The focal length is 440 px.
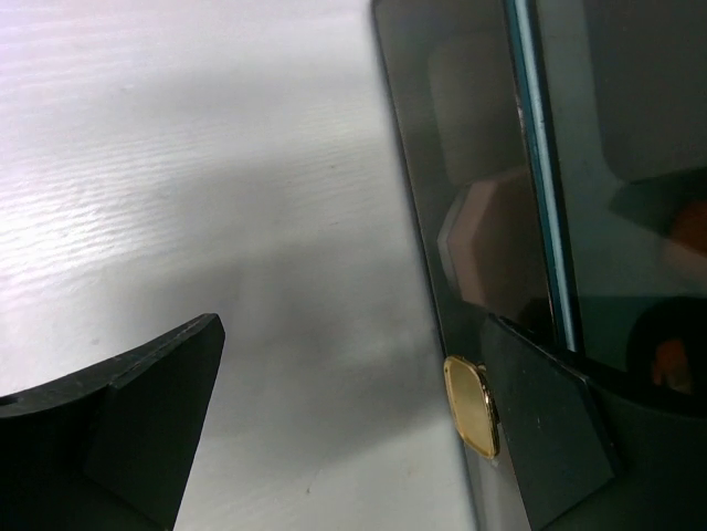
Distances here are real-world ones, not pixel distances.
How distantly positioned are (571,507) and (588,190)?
0.068 m

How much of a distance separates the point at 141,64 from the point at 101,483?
138mm

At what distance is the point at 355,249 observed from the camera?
0.190m

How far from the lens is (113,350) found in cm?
16.1

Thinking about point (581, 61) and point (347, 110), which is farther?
point (347, 110)

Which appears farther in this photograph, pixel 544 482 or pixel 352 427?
pixel 352 427

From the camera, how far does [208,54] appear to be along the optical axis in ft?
0.532

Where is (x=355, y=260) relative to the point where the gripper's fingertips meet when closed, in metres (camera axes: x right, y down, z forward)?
(0.002, -0.022, 0.042)

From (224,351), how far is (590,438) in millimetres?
134

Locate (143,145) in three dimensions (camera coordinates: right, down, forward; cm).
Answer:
(-7.5, -4.3, 15.8)

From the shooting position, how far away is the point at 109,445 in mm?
82

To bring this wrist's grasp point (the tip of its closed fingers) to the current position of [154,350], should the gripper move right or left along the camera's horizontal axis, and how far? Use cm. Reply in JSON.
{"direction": "left", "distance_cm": 4.8}

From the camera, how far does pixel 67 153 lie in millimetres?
150

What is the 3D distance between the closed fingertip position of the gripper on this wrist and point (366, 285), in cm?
4.6

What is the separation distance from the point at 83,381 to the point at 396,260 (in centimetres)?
13.5

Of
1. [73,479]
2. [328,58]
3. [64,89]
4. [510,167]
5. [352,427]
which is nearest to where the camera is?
[73,479]

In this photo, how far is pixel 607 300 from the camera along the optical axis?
0.103 metres

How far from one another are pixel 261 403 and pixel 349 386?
40 mm

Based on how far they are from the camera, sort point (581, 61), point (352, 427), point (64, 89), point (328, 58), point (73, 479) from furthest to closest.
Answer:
point (352, 427) > point (328, 58) > point (64, 89) > point (581, 61) > point (73, 479)

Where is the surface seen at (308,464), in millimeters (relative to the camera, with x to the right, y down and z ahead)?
(-18, 89, 193)

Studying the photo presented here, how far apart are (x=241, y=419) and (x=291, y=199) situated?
0.093m

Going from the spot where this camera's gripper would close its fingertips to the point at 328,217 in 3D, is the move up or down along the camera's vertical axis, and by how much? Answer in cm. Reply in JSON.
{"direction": "up", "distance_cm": 4.0}

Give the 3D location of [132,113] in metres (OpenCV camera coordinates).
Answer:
(-0.078, -0.054, 0.156)

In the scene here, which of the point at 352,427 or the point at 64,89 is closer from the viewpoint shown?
the point at 64,89

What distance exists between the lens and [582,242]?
0.341ft

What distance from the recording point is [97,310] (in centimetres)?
15.8

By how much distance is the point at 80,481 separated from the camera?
0.074m
